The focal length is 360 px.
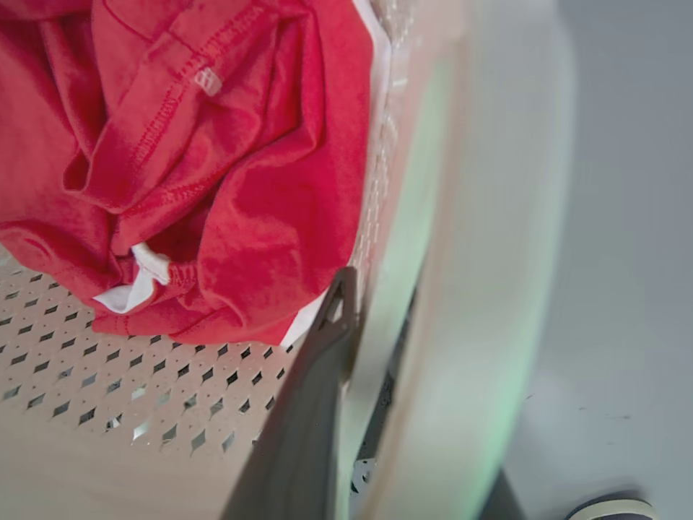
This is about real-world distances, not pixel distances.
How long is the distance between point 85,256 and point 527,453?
21.35 inches

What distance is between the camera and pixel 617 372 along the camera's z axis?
15.93 inches

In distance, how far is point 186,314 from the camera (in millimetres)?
205

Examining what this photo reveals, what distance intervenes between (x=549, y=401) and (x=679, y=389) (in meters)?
0.153

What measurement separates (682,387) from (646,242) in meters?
0.223

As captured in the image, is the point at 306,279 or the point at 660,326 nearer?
the point at 306,279

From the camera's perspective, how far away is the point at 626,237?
0.322m

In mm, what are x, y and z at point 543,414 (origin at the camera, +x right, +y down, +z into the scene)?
(253, 199, 444)

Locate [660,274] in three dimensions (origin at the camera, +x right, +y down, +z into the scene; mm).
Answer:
(323, 15, 345)

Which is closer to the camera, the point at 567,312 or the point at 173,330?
the point at 173,330

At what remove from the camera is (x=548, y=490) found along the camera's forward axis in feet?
1.646

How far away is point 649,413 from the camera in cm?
42.3

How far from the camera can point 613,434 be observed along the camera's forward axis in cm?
44.5

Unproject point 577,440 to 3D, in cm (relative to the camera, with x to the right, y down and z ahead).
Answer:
(30.7, 24.2, 45.6)

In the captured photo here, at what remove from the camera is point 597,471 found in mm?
475

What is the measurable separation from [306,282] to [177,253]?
0.070 metres

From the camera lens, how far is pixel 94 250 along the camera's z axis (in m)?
0.202

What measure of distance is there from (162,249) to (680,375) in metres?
0.551

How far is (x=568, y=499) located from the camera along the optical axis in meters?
0.504

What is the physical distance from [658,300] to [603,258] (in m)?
0.087

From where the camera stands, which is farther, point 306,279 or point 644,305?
point 644,305
